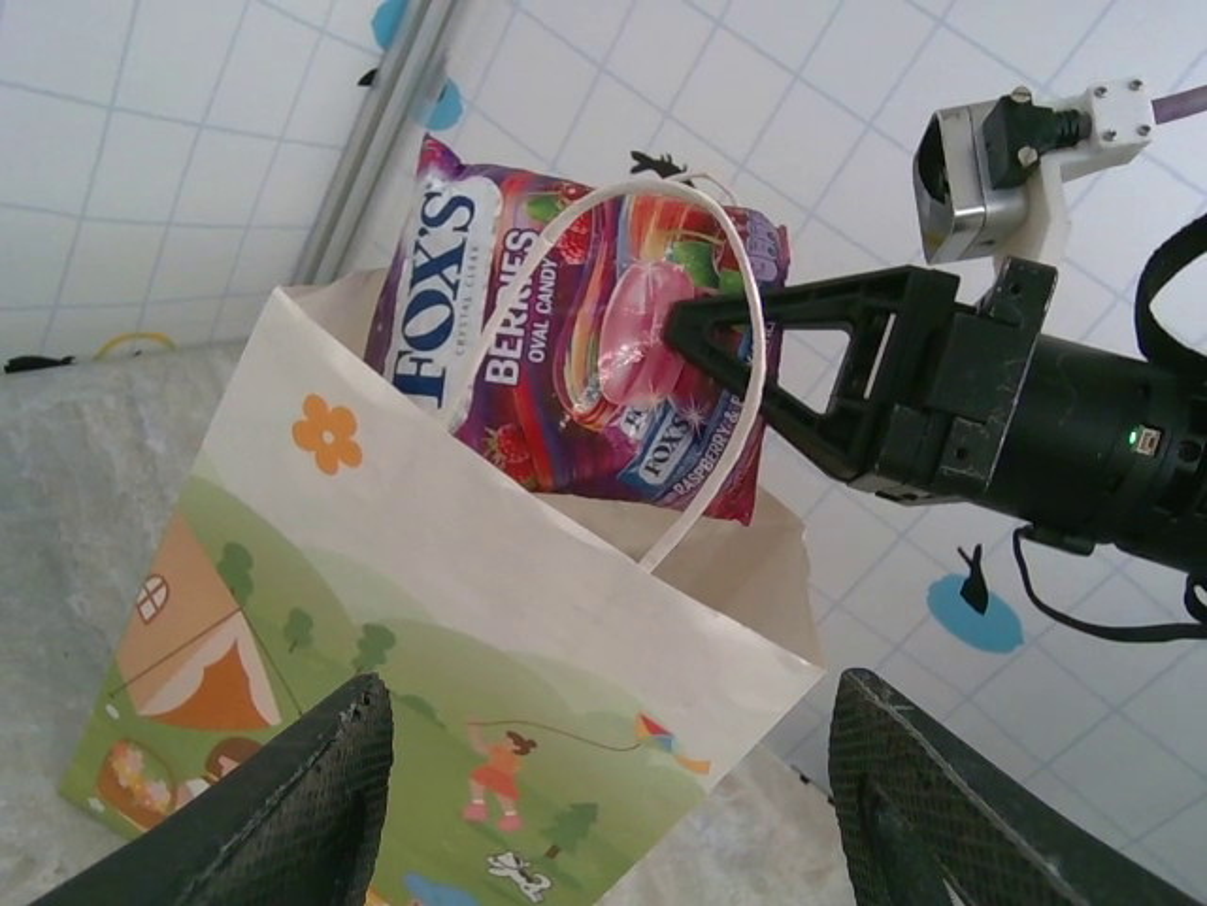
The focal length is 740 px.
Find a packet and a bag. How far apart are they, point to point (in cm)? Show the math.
Packet: pixel (585, 406), depth ≈ 24.9 cm
Bag: pixel (576, 699), depth ≈ 23.6 cm
Difference in the image plane ≈ 9.4 cm
Depth difference = 24.9 − 23.6 = 1.3 cm
Total distance = √(difference in the image plane² + depth difference²) = √(9.4² + 1.3²) = 9.5 cm
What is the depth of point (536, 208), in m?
0.252
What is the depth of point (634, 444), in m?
0.252
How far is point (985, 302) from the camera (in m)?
0.195
